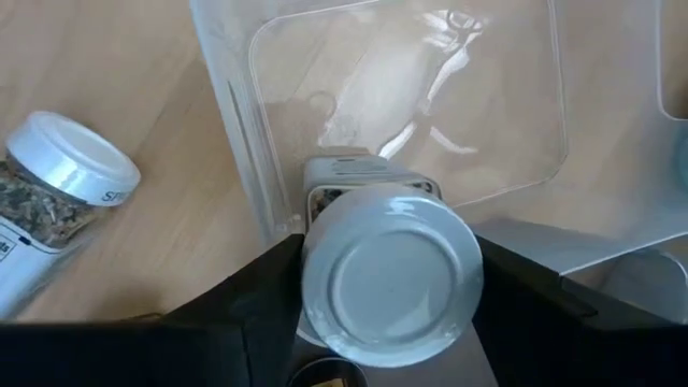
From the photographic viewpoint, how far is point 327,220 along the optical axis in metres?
0.087

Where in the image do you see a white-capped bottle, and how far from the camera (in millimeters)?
(392, 282), 83 millimeters

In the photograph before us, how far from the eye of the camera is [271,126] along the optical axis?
6.99 inches

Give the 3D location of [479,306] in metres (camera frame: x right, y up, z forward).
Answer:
(0.035, -0.028, 0.086)

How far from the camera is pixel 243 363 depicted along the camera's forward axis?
61mm

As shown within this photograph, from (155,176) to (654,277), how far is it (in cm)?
29.6

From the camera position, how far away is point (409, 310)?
0.084 metres

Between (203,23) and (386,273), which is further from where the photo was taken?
(203,23)

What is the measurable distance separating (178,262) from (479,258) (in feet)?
0.499

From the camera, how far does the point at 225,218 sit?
0.180 metres

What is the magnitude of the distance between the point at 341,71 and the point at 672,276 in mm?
229

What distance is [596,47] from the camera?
0.210 m

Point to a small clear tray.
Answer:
(430, 108)

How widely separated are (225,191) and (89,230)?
5.9cm

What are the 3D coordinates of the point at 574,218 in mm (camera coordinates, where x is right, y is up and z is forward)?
(155, -16, 229)

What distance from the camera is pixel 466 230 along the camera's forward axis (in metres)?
0.084

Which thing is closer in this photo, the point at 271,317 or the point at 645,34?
the point at 271,317

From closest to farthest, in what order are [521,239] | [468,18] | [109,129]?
[109,129] → [468,18] → [521,239]

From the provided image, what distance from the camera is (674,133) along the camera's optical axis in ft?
0.767
